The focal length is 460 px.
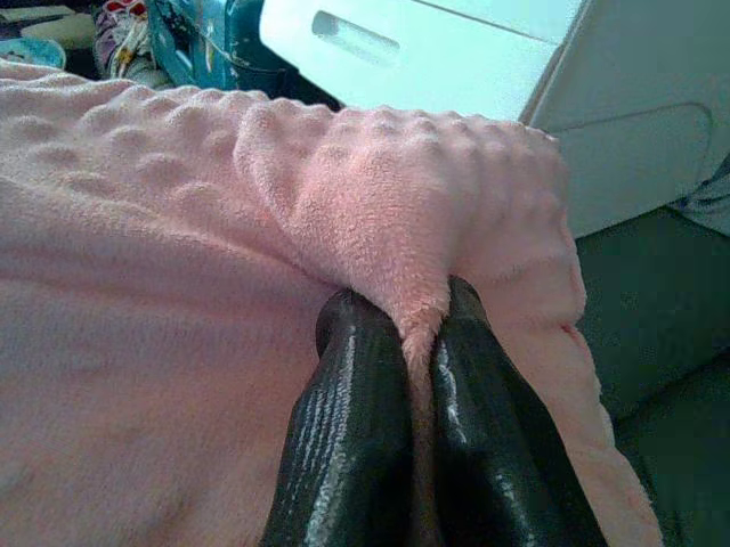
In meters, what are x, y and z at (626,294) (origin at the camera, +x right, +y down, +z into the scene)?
(0.234, 0.022, 0.409)

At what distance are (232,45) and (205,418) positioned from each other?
0.558 m

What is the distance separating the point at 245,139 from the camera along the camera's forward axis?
0.123 metres

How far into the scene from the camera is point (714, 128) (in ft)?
1.357

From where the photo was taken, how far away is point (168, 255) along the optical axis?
0.093 m

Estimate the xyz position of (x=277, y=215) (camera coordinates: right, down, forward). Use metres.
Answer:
(-0.019, -0.012, 0.100)

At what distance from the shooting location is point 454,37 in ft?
0.916

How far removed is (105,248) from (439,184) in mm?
69

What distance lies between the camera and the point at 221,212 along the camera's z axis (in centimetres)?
10.4

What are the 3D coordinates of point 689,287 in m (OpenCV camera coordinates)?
(0.313, 0.017, 0.442)

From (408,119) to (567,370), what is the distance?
0.091 meters

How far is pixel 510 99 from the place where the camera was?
25.1cm

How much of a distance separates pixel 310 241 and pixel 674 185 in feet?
1.620

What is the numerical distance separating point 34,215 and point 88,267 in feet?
0.045

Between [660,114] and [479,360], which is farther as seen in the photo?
[660,114]

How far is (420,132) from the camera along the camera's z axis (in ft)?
0.439

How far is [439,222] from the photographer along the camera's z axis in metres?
0.089

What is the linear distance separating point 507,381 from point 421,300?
0.061 ft

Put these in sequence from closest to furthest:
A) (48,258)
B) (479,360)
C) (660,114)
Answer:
1. (479,360)
2. (48,258)
3. (660,114)

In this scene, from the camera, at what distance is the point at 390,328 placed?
7.3 cm

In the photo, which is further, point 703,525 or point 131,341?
point 703,525

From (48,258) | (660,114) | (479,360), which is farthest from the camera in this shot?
(660,114)

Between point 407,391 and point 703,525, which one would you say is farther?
point 703,525
